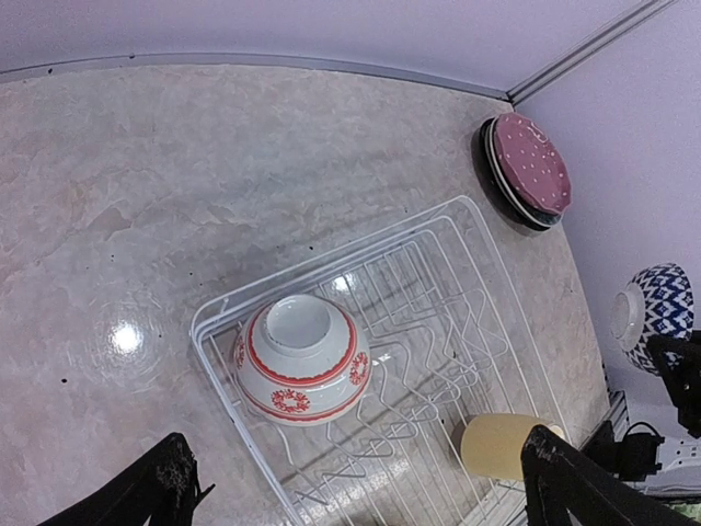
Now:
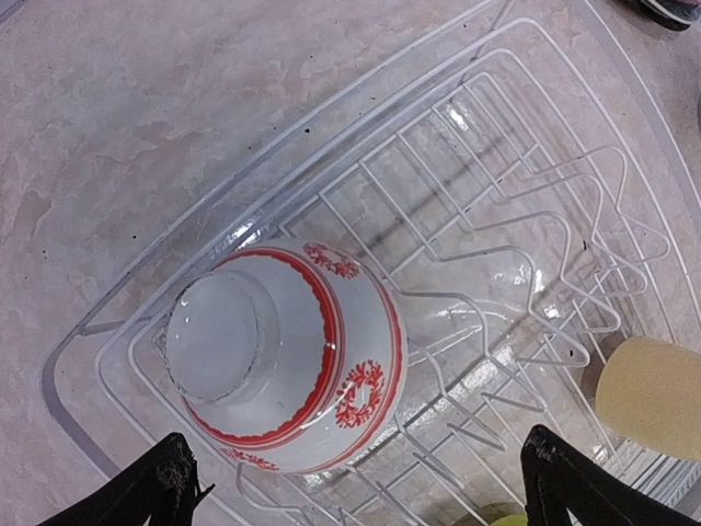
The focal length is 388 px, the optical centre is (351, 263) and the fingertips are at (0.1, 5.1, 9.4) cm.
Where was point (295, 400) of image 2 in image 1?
[334, 359]
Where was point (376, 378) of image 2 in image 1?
[366, 362]
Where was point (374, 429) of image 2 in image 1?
[359, 393]
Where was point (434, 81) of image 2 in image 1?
[386, 239]
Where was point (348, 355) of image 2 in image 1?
[358, 346]
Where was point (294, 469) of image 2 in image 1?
[316, 408]
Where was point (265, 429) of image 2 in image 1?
[316, 372]
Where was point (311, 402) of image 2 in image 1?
[341, 362]
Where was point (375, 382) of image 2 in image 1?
[365, 364]
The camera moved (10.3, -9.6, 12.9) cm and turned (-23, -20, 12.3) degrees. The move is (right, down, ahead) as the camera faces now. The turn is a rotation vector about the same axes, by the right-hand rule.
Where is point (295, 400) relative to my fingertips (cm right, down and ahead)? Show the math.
In image 1: (334, 359)
Lens distortion: small
Corrected for the turn = (334, 359) rotated by (23, 20, -12.3) degrees = (478, 187)
Shift in y = 187 − 400 = -213 px
Pixels from centre = 187 − 263 = -76 px
Depth = (focal length × move down − pixels from centre × move ahead) / shift = (388 × (-9.6) − (-76) × 12.9) / (-213) = (-3724.8 − (-980.4)) / (-213) = -2744.4 / (-213) = 12.9 cm
Right of the camera ≈ -2.0 cm
Down from the camera ≈ 4.8 cm
Offset = (right, down, depth) − fingertips = (-2.0, 4.8, 12.9) − (0.1, 5.1, 9.4) = (-2.1, -0.3, 3.5) cm
Between the fingers? no
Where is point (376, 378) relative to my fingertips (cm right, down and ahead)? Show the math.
In image 1: (366, 362)
Lens distortion: small
Corrected for the turn = (366, 362) rotated by (23, 20, -12.3) degrees = (514, 183)
Shift in y = 183 − 378 = -195 px
Pixels from centre = 183 − 263 = -80 px
Depth = (focal length × move down − pixels from centre × move ahead) / shift = (388 × (-9.6) − (-80) × 12.9) / (-195) = (-3724.8 − (-1032)) / (-195) = -2692.8 / (-195) = 13.8 cm
Right of the camera = (x − centre x) × depth / focal length = (376 − 351) × 13.8 / 388 = 0.9 cm
Down from the camera = (y − centre y) × depth / focal length = (378 − 263) × 13.8 / 388 = 4.1 cm
Offset = (right, down, depth) − fingertips = (0.9, 4.1, 13.8) − (0.1, 5.1, 9.4) = (0.8, -1.0, 4.4) cm
Between the fingers? no
